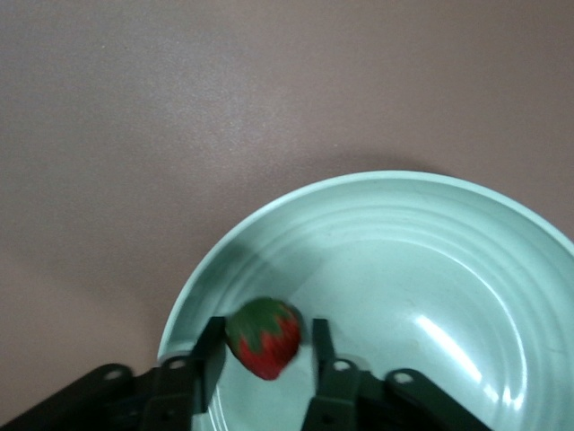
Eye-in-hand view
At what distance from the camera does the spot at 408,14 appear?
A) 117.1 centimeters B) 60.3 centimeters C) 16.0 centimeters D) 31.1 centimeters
C
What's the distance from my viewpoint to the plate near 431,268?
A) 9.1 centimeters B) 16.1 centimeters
B
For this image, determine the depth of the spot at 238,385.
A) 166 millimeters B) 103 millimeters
A
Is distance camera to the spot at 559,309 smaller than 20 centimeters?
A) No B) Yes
B
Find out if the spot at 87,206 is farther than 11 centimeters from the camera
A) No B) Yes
B
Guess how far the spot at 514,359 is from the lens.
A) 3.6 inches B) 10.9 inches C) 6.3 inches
C
